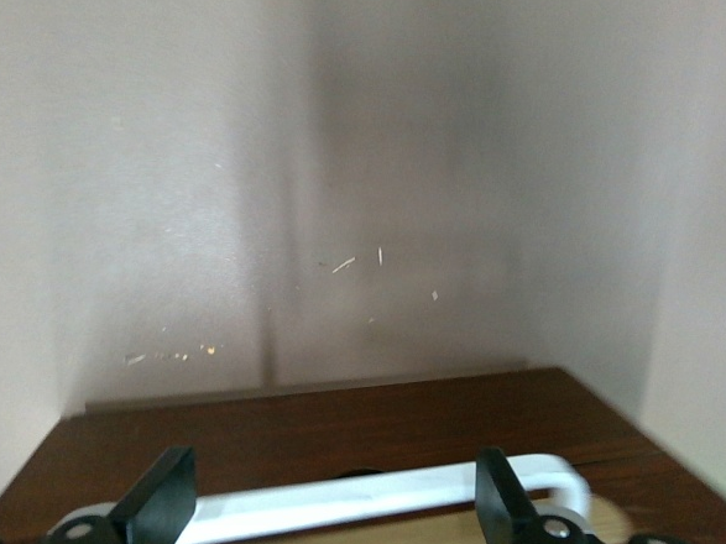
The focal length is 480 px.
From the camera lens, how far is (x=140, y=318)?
0.29m

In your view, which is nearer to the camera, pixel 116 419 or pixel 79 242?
pixel 79 242

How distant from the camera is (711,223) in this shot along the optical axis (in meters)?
0.35

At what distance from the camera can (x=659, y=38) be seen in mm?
304

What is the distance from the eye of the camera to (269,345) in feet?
1.01

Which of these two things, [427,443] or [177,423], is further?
[177,423]

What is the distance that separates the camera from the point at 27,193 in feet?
0.85

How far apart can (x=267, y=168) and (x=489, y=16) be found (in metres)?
0.16

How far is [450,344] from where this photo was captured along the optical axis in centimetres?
33.4

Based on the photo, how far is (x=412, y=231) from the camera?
0.31 m

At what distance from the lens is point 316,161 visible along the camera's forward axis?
11.24 inches

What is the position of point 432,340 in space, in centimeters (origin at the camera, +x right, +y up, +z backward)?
(4.8, -4.8, -33.1)

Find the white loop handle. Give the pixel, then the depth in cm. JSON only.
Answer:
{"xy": [375, 493], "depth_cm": 19.2}

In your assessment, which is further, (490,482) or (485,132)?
(485,132)

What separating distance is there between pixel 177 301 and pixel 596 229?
0.28 m

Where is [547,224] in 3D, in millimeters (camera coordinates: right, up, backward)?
(125, 32, -325)

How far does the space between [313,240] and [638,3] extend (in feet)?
0.82

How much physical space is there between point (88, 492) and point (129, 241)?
0.13 meters
